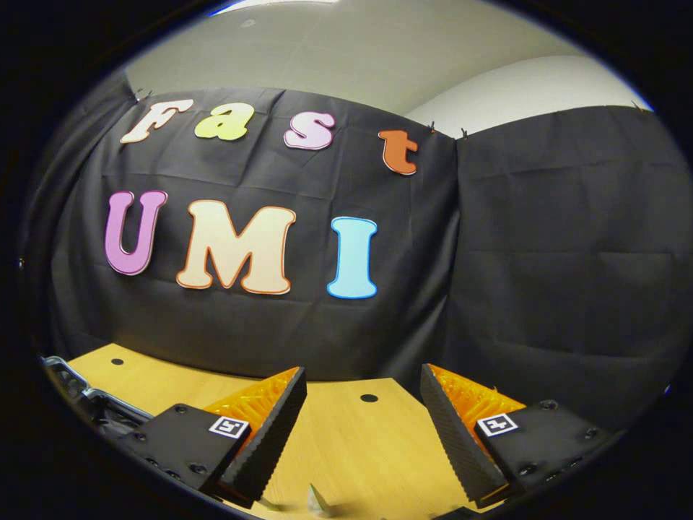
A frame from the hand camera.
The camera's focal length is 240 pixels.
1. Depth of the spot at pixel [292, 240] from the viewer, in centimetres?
20.0 centimetres.
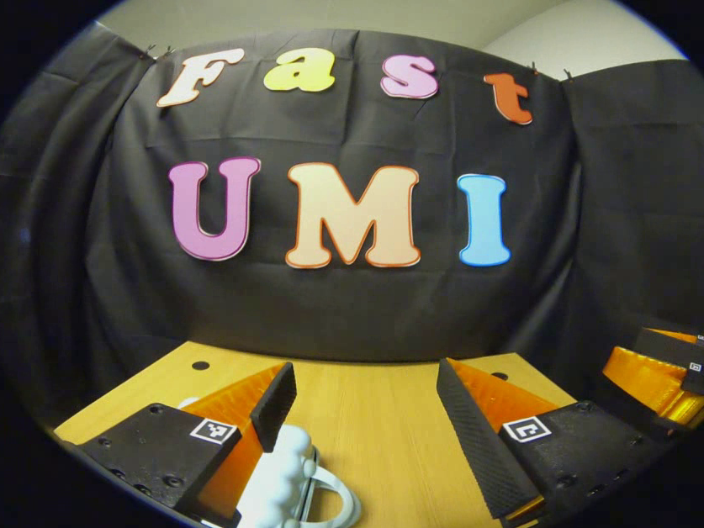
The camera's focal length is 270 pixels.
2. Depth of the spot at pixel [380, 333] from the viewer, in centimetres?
72.4 centimetres.
